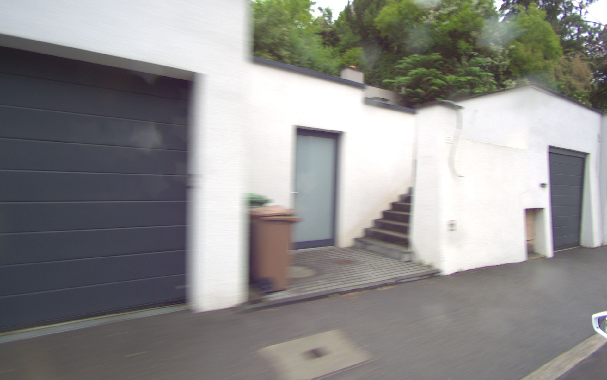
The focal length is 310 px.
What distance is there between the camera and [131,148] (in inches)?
117

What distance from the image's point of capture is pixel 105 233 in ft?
9.53

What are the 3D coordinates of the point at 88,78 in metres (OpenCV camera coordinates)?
(-1.94, -0.97, 2.78)

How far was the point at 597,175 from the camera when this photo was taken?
8622 millimetres

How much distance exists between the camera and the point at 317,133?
6024mm

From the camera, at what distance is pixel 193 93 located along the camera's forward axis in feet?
9.71

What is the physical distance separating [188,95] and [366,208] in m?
4.45

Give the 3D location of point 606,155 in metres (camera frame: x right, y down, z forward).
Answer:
(8.27, -0.96, 8.56)

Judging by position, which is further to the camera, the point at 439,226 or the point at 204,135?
the point at 439,226

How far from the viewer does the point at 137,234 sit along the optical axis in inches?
119

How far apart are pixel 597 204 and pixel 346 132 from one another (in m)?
7.81

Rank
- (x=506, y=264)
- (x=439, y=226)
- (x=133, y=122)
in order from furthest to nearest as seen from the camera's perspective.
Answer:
1. (x=506, y=264)
2. (x=439, y=226)
3. (x=133, y=122)

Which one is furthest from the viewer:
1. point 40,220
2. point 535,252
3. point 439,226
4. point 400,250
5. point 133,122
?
point 535,252

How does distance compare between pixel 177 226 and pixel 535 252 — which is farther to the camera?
pixel 535 252

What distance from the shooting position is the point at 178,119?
3.20 m

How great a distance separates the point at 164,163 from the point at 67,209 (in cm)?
89

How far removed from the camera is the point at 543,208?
22.7 ft

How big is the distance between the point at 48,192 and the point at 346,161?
15.5 ft

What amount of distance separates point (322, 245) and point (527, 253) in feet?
14.7

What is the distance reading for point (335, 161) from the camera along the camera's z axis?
20.6 feet

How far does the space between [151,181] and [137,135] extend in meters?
0.44

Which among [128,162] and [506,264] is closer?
[128,162]

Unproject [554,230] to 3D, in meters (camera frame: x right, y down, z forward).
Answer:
(6.24, 0.91, 7.79)
